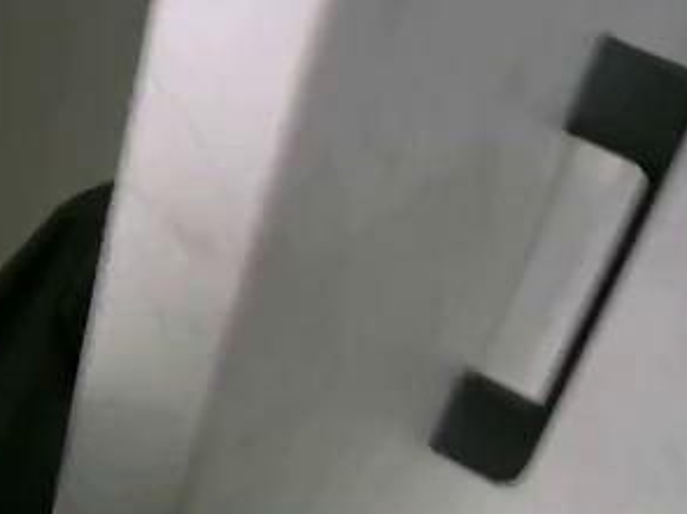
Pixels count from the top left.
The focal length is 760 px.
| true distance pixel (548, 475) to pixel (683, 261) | 21.3 centimeters |
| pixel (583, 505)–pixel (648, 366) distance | 13.6 centimeters |
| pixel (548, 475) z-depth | 63.4 centimeters |
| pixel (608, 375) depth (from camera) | 59.4 centimeters |
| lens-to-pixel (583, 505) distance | 62.4 centimeters |
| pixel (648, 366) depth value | 57.8 centimeters |
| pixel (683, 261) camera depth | 55.1 centimeters |
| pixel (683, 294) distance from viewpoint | 55.5 centimeters |
